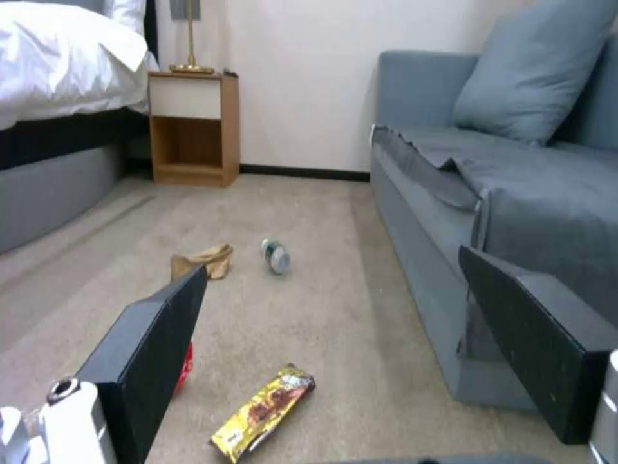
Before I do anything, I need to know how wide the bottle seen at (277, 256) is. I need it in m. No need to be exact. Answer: 0.07 meters
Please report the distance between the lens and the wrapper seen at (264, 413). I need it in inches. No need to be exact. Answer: 20 inches
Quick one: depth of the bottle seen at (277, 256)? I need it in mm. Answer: 910 millimeters
